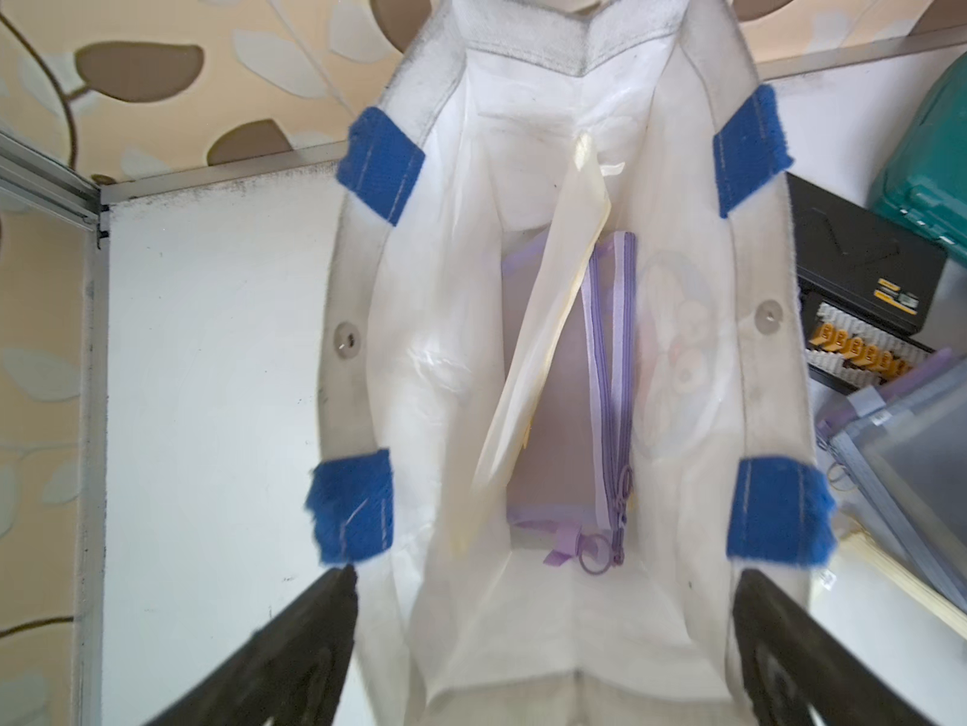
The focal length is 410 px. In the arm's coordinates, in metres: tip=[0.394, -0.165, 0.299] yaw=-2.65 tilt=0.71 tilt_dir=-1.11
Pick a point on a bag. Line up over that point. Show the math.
Bag: at (531, 99)
Spot straight below the gripper: (535, 501)
Gap right in the image: about -0.004 m
Gap up in the image: about 0.212 m
Image right, in the arm's axes = (cos(yaw), sin(yaw)) = (cos(-2.65), sin(-2.65)) = (-0.882, -0.472)
Image up, in the arm's axes = (-sin(yaw), cos(yaw)) = (0.472, -0.882)
Move = gap right * image right + gap up * image up = -0.004 * (-0.882, -0.472) + 0.212 * (0.472, -0.882) = (0.104, -0.185) m
Goal = tip + move = (0.394, -0.165) + (0.104, -0.185) = (0.498, -0.350) m
Length of the move = sqrt(0.104^2 + (-0.185)^2) = 0.212 m
Lined up before moving (within 0.02 m)? 0.212 >= 0.02, so no
